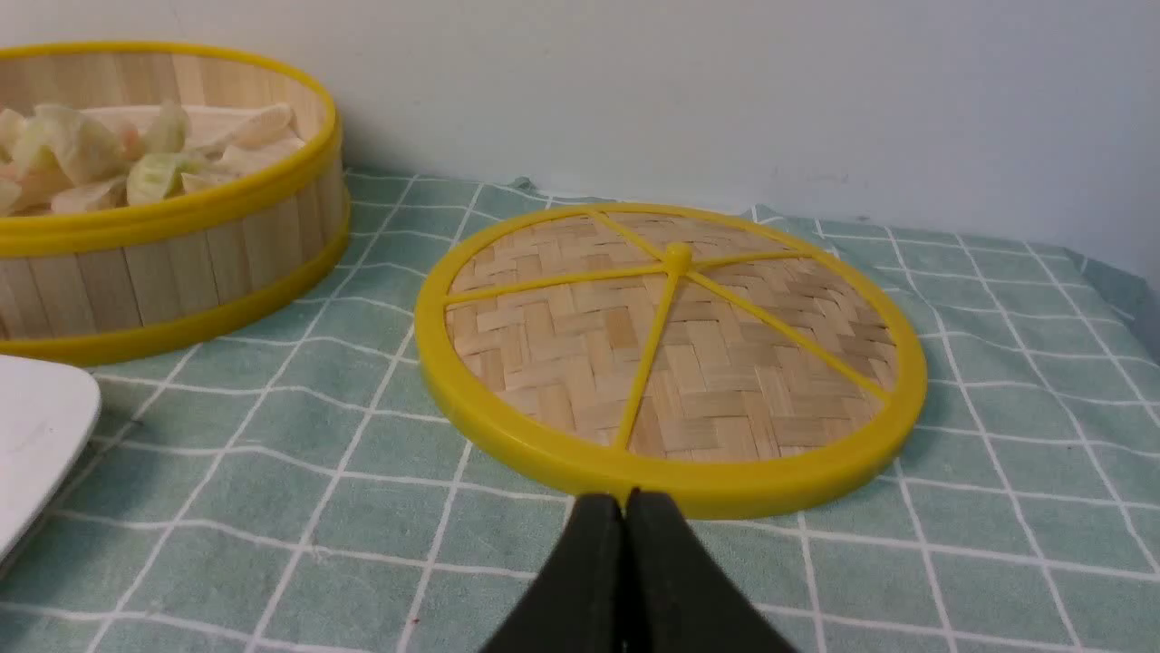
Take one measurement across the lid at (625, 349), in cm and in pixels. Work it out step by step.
Actual size ≈ 24.7 cm
Edge pixels: (415, 307), (921, 409)
Size in pixels = sqrt((921 - 415)^2 + (409 - 307)^2) = 516 px
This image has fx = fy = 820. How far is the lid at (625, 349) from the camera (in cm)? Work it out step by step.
Distance = focal length * actual size / size in pixels = 820 * 24.7 / 516 = 39.3 cm
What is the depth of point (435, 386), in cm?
37.0
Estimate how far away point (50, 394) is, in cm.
33.0
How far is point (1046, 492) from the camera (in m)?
0.364
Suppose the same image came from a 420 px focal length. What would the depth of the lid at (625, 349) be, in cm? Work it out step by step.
Distance = focal length * actual size / size in pixels = 420 * 24.7 / 516 = 20.1 cm
